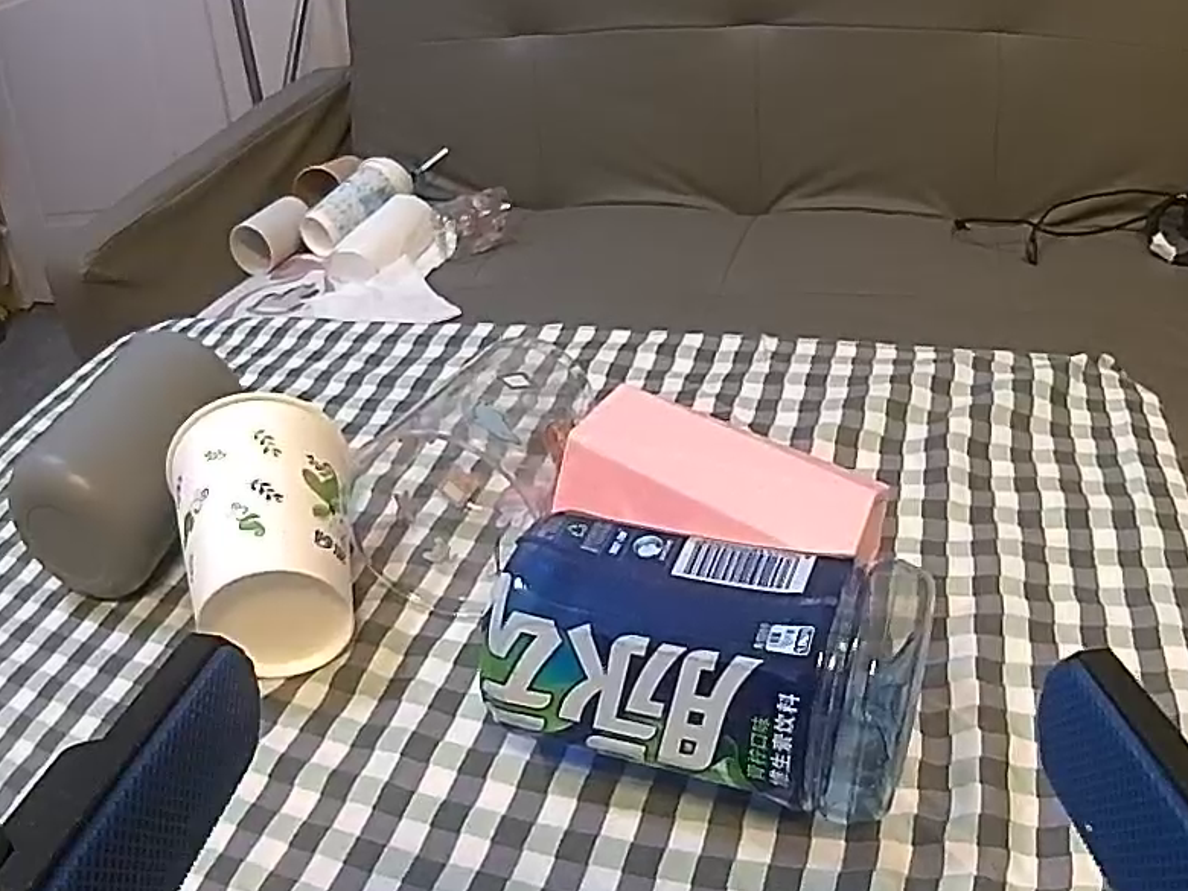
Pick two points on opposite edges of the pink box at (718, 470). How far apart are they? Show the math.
Physical size ≈ 10.0 cm
Edge pixels: (568, 443), (887, 502)
Size in the image = √((887 − 568)² + (502 − 443)²) = 324 px
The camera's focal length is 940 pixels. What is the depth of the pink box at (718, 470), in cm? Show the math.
Distance = focal length × physical size ÷ size in the image = 940 × 10.0 ÷ 324 = 29.0 cm
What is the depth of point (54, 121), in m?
1.595
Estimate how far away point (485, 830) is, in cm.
23.8
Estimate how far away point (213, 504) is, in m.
0.282
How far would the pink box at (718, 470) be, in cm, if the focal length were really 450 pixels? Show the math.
Distance = focal length × physical size ÷ size in the image = 450 × 10.0 ÷ 324 = 13.9 cm
